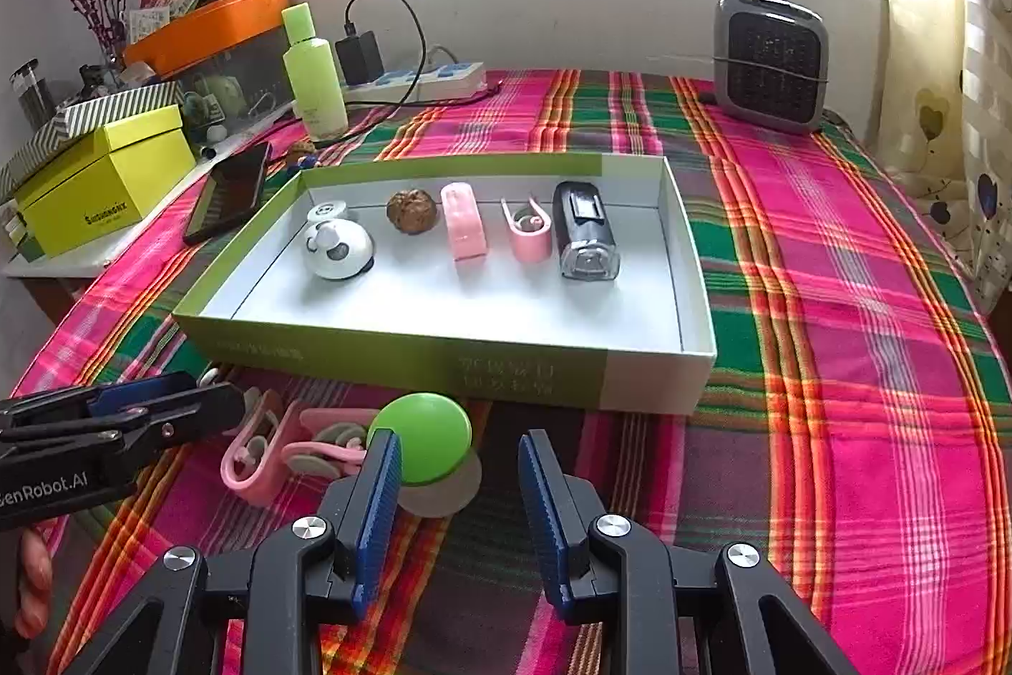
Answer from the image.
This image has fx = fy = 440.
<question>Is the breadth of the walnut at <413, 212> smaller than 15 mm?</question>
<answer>no</answer>
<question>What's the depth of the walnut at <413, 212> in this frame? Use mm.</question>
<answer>242 mm</answer>
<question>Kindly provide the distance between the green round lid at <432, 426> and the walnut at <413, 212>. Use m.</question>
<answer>0.145 m</answer>
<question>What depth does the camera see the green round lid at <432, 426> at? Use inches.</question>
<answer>5.3 in</answer>
